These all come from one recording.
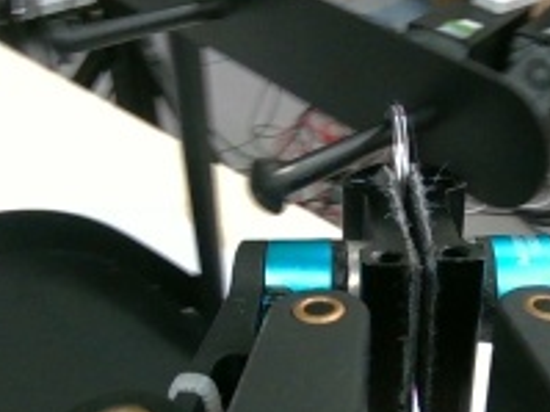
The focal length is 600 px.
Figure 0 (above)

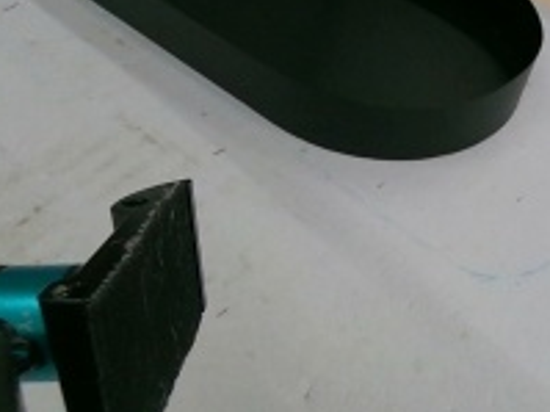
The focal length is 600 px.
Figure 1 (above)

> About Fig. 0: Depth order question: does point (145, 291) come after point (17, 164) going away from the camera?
No.
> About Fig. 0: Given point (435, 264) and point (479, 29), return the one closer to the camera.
Point (435, 264).
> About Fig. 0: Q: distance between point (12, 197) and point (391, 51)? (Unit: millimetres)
309mm.
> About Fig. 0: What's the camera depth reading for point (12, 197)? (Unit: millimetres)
385mm.
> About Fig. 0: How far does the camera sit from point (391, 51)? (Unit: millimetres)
138mm.
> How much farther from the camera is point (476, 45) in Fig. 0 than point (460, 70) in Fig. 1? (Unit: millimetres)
1035mm.
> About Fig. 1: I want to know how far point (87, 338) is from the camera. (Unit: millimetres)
74mm.
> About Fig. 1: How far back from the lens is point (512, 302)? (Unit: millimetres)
214mm.
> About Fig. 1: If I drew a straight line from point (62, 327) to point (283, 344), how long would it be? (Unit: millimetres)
136mm.
